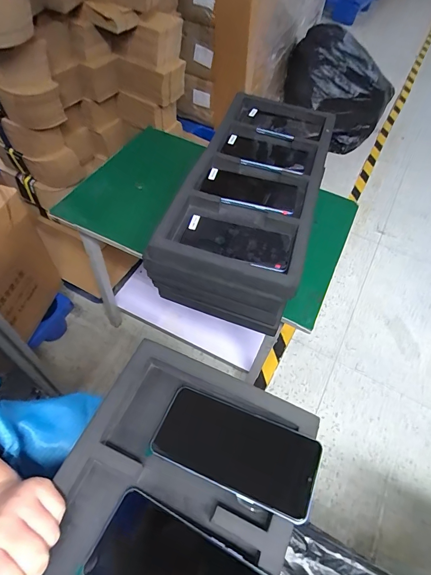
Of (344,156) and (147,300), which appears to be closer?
(147,300)

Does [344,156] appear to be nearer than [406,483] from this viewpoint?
No

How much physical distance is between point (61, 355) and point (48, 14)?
0.902m

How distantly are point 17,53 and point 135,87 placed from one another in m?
0.289

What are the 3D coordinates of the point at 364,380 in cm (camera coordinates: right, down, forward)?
(47.5, 29.7, 110.3)

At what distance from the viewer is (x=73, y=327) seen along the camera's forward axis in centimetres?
113.1

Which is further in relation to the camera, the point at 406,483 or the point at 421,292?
the point at 421,292

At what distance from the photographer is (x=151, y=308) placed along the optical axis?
108.5 centimetres

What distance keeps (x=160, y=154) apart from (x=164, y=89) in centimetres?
23.2

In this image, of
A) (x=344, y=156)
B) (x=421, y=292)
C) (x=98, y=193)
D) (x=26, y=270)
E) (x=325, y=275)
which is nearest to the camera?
(x=325, y=275)

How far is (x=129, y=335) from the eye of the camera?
1138 millimetres

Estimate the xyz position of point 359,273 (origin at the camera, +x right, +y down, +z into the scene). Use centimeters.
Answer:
(55.9, -5.6, 134.0)

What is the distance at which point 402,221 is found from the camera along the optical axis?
1484 mm

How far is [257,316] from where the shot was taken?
1.822ft

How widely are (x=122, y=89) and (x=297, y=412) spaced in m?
0.979

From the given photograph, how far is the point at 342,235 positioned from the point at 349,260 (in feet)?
2.240

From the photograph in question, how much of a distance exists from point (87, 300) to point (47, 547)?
990mm

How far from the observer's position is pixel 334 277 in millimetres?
1301

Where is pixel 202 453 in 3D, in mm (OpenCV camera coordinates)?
(-13, 169, 353)

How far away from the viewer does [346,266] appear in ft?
4.413

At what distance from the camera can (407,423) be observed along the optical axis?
40.50 inches

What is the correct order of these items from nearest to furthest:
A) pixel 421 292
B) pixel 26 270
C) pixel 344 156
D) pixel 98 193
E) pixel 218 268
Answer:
pixel 218 268, pixel 98 193, pixel 26 270, pixel 421 292, pixel 344 156

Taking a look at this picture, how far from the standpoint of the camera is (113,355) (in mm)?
1081
